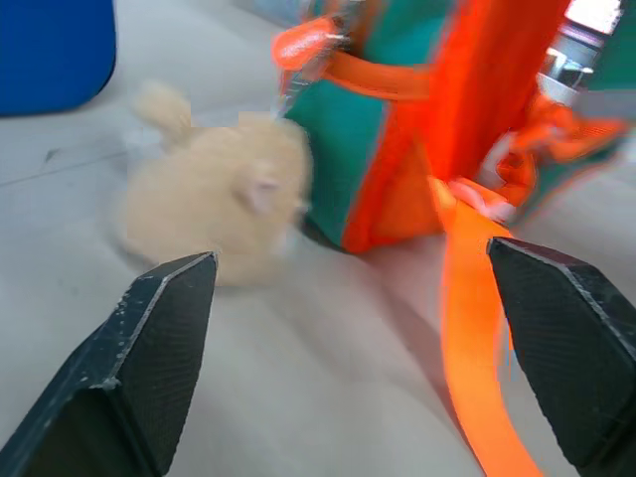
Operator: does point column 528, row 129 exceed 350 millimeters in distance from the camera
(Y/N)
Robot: N
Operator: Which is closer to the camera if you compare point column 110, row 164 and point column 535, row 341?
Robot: Point column 535, row 341
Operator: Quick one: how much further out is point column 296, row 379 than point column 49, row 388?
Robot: 102 millimeters
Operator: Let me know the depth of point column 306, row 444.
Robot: 139 millimeters
